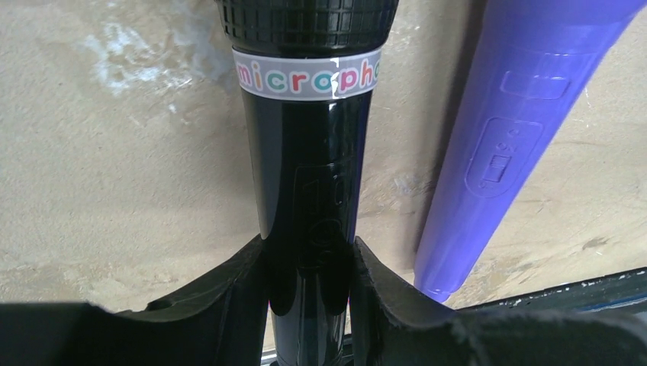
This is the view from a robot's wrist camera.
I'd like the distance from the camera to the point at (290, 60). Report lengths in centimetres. It's roughly 6.6 cm from the lens.
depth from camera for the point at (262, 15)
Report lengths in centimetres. Estimated at 6.2 cm.
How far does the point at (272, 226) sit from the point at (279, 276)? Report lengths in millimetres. Close to 22 mm.
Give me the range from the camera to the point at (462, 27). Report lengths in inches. The depth is 4.5 in.
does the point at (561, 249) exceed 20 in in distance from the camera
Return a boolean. False
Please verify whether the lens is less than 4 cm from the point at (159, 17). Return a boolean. False
